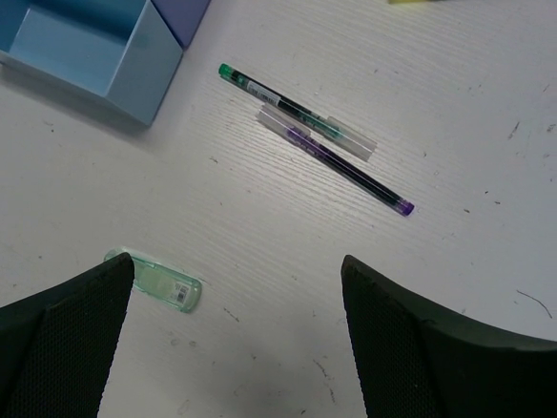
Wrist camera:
Determine whether the light blue tray at (x=100, y=39) is within 20 centimetres of the end-effector fingertips.
no

